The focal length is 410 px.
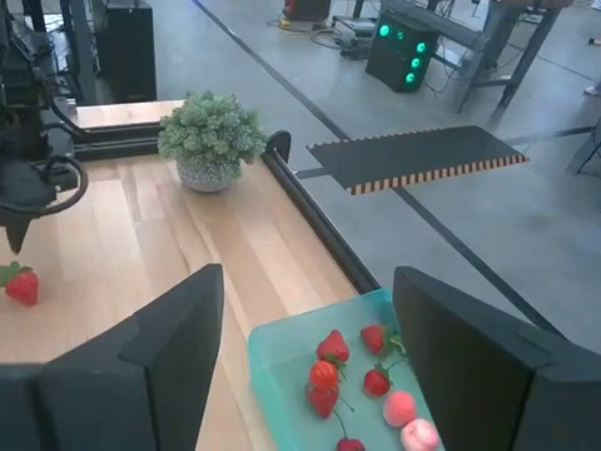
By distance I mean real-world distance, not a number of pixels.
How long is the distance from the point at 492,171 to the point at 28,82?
2.827 metres

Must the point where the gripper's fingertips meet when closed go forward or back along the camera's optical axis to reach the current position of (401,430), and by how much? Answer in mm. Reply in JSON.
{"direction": "forward", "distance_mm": 288}

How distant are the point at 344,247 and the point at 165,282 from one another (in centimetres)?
24.3

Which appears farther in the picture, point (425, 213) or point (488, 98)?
point (488, 98)

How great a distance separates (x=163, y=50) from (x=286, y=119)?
56.37 inches

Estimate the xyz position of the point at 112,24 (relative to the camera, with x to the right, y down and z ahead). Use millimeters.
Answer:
(-1051, -1121, 2176)

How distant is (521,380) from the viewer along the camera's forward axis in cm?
6.3

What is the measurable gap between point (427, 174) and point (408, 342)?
8.728 ft

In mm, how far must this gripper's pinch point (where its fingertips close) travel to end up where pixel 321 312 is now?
314

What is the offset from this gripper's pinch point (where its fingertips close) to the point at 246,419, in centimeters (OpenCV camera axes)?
(-5.3, 16.3, 26.7)

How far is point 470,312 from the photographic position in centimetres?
8.0

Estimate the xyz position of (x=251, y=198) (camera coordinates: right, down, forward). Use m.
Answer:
(-0.078, -0.042, 0.634)

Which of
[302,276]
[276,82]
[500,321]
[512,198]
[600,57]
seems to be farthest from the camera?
[600,57]

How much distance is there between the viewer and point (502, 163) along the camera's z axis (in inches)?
114.58

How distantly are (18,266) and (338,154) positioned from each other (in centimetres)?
232.9

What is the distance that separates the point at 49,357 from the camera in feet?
1.249

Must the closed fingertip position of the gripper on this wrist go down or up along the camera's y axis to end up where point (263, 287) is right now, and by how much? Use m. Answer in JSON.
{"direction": "down", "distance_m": 0.059}

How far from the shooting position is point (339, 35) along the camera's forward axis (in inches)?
171.75

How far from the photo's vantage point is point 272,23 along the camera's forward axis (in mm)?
4597

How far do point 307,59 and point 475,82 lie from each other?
1501 millimetres

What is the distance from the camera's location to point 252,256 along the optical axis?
1.772ft

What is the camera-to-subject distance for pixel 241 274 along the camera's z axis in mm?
511

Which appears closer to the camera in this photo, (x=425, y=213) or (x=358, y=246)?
(x=358, y=246)

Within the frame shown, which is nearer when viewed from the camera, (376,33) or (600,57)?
(376,33)

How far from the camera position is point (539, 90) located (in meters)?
4.084

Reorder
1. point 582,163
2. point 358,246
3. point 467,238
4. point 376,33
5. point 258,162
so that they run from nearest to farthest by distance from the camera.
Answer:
1. point 258,162
2. point 358,246
3. point 467,238
4. point 582,163
5. point 376,33

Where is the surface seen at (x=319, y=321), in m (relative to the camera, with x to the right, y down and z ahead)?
(0.019, 0.098, 0.422)
